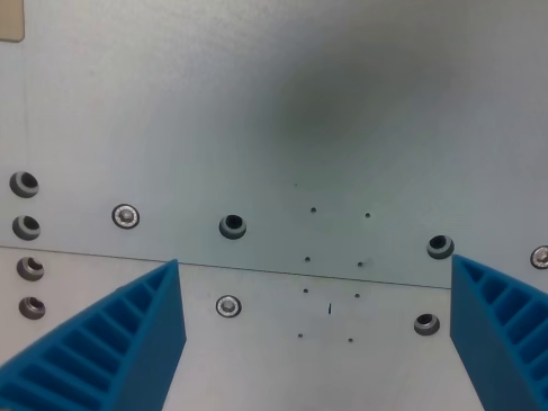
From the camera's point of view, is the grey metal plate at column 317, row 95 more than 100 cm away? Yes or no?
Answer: no
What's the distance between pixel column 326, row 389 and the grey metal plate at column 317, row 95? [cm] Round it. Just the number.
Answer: 22
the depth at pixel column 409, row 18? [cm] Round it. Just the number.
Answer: 40
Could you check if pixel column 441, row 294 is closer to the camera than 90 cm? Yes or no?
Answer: yes
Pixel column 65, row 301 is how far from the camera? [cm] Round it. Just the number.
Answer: 49
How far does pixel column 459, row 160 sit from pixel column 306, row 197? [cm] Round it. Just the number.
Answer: 10
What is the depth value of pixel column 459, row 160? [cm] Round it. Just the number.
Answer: 43
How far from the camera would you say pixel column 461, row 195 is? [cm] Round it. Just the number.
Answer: 44
